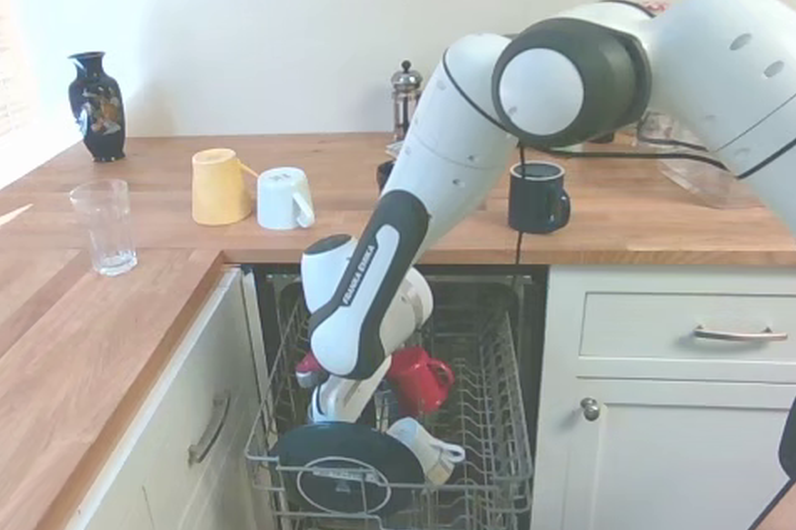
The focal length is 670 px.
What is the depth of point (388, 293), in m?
0.71
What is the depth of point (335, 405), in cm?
86.8
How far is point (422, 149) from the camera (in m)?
0.69
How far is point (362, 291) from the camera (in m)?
0.73
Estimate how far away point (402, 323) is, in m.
0.79
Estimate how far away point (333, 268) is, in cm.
85.6
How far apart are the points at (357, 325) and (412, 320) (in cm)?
9.8
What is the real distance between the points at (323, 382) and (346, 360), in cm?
12.7
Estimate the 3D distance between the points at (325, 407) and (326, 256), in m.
0.20
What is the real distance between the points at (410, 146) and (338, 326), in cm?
21.9
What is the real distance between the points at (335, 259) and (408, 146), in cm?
21.4
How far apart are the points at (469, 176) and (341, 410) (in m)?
0.39
